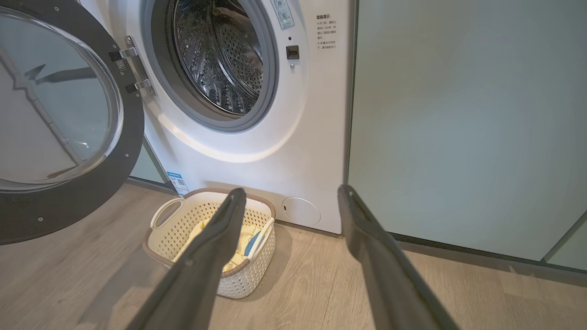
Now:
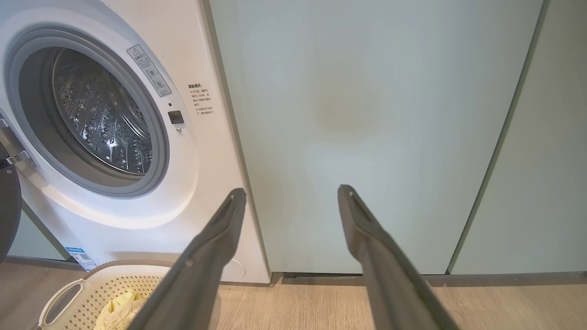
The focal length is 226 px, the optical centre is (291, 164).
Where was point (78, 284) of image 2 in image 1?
[179, 201]
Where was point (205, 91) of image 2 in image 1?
[333, 23]
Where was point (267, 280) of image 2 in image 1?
[338, 231]
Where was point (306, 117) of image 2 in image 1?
[437, 59]
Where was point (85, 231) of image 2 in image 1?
[187, 159]
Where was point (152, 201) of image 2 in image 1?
[250, 138]
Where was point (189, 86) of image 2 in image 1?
[317, 17]
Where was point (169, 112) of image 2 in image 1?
[287, 47]
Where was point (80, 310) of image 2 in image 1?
[178, 223]
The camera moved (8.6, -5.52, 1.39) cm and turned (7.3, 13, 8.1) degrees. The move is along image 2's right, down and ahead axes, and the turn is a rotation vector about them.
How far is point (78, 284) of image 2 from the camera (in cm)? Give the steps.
In image 1: (179, 201)
Lens distortion: too large to triangulate
Depth ≈ 49.8 cm
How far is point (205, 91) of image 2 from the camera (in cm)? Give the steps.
In image 1: (333, 23)
Lens distortion: small
Corrected for the turn = (333, 23) rotated by (-7.3, -13, -8.1) degrees = (263, 60)
Shift in x = 263 − 205 = 58 px
Pixels from centre = 263 − 291 = -28 px
Depth = (focal length × move right − pixels from centre × move ahead) ÷ shift = (226 × 8.6 − (-28) × 1.39) ÷ 58 = (1943.6 − (-38.92)) ÷ 58 = 1982.52 ÷ 58 = 34.2 cm
